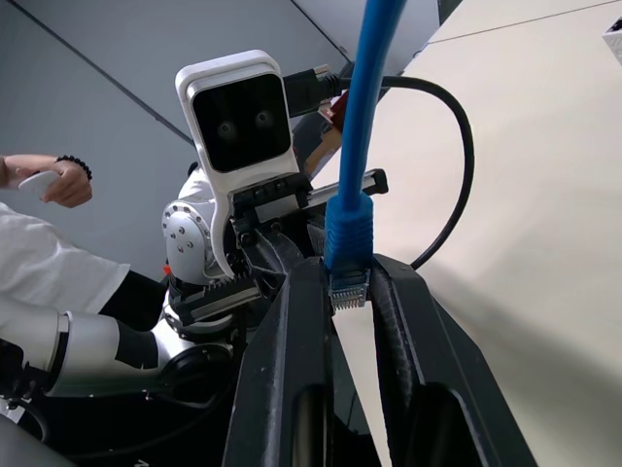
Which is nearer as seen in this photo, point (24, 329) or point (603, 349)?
point (603, 349)

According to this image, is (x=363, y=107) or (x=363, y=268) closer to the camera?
(x=363, y=107)

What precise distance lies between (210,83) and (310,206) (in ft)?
0.226

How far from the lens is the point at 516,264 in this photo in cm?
25.4

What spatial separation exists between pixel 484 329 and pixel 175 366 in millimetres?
248

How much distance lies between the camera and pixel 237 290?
204mm

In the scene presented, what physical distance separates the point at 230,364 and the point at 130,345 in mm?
87

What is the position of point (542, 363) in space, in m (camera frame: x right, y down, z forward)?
(0.128, 0.070, 0.205)

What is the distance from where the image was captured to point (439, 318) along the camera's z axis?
0.225ft

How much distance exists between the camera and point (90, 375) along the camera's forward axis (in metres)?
0.298

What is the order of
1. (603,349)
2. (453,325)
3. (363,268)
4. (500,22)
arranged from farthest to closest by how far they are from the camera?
(500,22)
(603,349)
(363,268)
(453,325)

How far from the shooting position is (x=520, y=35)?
43.4 centimetres

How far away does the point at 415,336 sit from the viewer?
6.5 centimetres

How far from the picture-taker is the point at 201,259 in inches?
10.51

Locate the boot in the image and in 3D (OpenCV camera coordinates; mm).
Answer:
(348, 233), at (10, 0, 88)

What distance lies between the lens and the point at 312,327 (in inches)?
2.66

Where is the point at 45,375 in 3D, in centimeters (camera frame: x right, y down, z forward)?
(-19.2, 10.4, 27.9)

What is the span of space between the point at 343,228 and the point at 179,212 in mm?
198
